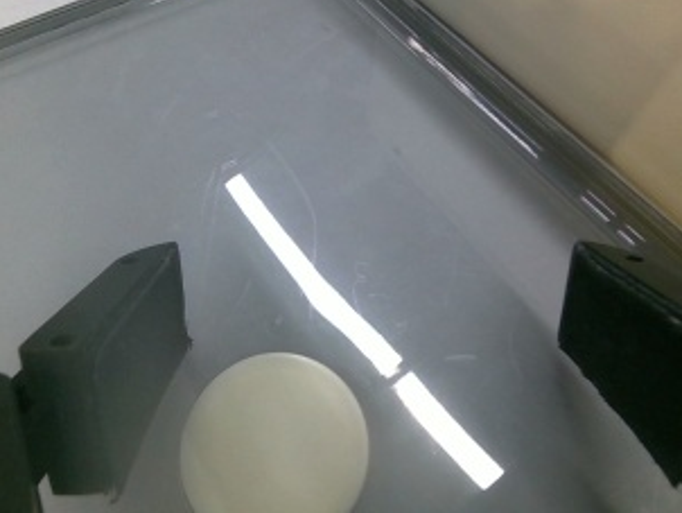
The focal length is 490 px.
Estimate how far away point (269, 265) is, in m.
0.117
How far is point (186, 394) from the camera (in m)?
0.102
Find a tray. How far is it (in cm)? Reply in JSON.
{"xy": [190, 141], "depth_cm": 13.5}
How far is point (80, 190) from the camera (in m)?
0.127
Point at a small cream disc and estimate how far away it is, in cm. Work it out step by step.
Position in the image: (274, 437)
Opposite edges: (184, 432), (366, 432)
Size in pixels = 366 - 184 = 182 px
Real size ≈ 3.6 cm
Distance from the camera = focal length * real size / size in pixels = 490 * 3.6 / 182 = 9.7 cm
